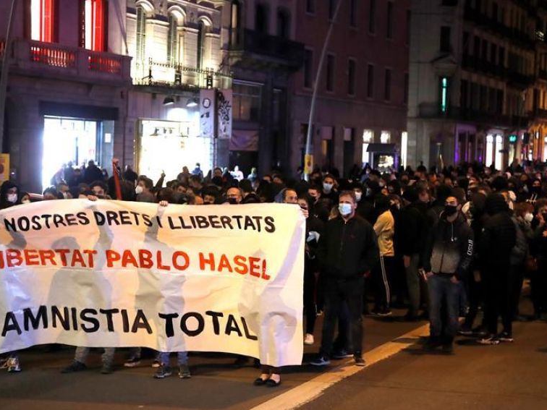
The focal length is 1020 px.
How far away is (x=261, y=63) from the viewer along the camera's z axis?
42784mm

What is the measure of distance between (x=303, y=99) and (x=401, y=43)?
1272cm

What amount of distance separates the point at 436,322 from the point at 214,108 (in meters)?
25.2

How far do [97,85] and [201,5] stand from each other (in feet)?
25.1

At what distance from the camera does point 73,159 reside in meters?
32.5

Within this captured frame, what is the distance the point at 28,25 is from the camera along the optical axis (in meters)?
30.2

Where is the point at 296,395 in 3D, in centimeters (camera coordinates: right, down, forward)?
(21, 178, 956)

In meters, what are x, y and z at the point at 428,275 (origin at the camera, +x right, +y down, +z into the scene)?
(1.82, 0.83, 12.09)

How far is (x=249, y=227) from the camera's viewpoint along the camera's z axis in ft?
33.2

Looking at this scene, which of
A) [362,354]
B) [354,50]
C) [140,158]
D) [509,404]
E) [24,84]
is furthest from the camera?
[354,50]

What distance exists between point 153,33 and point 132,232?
26.0 metres

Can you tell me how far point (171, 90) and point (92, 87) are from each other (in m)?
4.28

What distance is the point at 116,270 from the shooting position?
33.8 feet

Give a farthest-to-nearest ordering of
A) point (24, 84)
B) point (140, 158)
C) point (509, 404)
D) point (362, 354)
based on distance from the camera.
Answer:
point (140, 158) > point (24, 84) > point (362, 354) > point (509, 404)

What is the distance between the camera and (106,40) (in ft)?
109

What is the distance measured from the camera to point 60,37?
31.5 meters

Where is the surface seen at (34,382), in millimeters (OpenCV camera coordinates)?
(-2319, 1726, 9860)

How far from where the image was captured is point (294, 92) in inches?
1847

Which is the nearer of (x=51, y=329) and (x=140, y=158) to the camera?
(x=51, y=329)

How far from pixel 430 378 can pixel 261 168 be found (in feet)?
113

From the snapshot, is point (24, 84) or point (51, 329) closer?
point (51, 329)

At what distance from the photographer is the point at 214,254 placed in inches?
401

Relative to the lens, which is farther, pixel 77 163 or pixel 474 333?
pixel 77 163
